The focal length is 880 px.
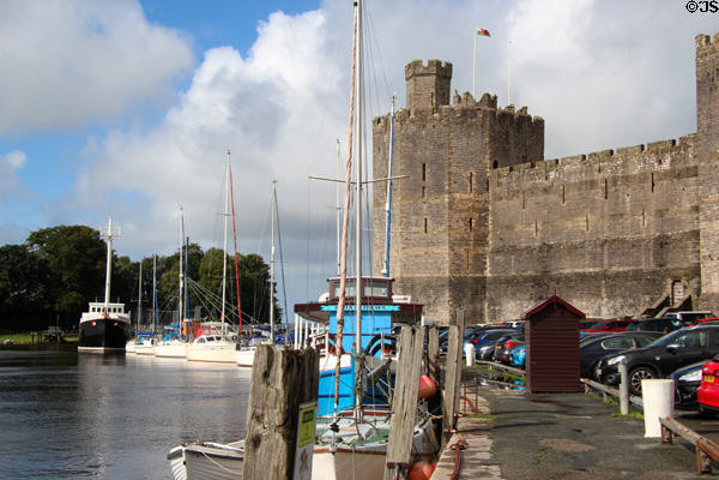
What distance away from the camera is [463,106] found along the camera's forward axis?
171 feet

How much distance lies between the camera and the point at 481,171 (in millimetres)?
52156

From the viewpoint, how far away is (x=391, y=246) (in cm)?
5381

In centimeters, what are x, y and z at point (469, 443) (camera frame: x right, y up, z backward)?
(152, -281, -1214)

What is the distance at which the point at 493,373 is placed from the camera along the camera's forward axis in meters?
25.4

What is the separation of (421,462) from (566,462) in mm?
2415

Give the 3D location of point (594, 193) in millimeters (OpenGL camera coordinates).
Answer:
(12359, 2422, -46031)

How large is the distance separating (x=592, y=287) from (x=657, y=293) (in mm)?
4110

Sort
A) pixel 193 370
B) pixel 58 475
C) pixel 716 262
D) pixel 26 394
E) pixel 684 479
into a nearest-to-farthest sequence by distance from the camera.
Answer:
pixel 684 479
pixel 58 475
pixel 26 394
pixel 716 262
pixel 193 370

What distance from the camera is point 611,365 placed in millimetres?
18484

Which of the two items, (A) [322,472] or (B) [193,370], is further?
(B) [193,370]

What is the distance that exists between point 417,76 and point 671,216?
1888cm

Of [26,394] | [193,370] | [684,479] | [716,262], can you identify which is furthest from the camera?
[193,370]

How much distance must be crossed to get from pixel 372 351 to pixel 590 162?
27103 millimetres

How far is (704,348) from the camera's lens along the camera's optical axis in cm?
1633

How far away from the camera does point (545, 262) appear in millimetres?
48688

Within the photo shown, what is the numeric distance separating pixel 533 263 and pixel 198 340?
20.5 m

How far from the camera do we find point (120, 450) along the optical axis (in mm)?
18859

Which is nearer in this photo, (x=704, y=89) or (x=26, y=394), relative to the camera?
(x=26, y=394)

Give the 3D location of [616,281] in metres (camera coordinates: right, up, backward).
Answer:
(13.07, -2.10, -44.59)

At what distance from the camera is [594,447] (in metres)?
11.3

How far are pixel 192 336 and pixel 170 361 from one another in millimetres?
6099
